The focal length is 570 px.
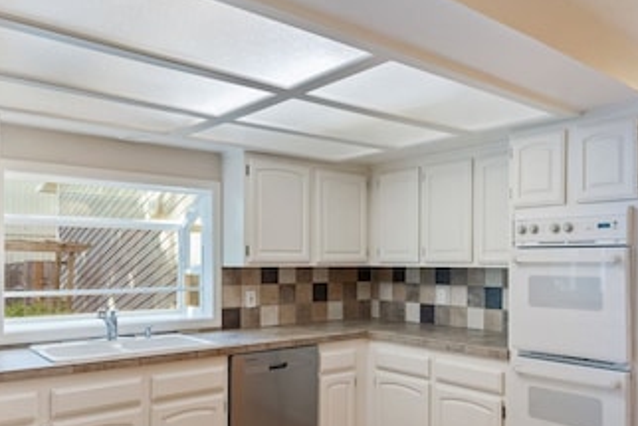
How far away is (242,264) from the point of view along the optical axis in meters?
3.62

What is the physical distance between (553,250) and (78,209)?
2.62 metres

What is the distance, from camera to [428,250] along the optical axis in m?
3.70

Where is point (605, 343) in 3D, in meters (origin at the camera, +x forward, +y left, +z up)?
(2.41, -1.28, -0.59)

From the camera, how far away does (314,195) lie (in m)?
3.94

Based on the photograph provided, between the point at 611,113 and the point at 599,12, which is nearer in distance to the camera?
the point at 599,12

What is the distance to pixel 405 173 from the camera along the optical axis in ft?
12.9

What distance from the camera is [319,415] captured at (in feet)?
11.2

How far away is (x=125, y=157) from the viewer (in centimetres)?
349

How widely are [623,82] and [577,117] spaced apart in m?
0.50

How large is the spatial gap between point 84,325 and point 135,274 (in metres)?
0.46

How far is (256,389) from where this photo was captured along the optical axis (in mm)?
3165

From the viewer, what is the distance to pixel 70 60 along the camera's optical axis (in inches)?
84.4

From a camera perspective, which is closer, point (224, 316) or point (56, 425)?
point (56, 425)

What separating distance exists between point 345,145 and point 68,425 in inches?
81.7

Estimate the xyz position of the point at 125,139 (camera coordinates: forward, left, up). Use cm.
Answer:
(344, 109, 41)

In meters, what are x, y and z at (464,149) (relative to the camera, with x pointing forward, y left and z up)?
(3.53, -0.92, 0.39)

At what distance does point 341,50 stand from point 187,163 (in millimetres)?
1973

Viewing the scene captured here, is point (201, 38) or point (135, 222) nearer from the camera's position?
point (201, 38)

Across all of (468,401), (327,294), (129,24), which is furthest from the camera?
(327,294)

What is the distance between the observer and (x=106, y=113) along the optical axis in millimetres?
2893

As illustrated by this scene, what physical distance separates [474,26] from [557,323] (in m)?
1.56

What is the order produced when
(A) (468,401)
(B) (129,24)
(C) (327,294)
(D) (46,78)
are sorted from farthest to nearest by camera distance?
1. (C) (327,294)
2. (A) (468,401)
3. (D) (46,78)
4. (B) (129,24)
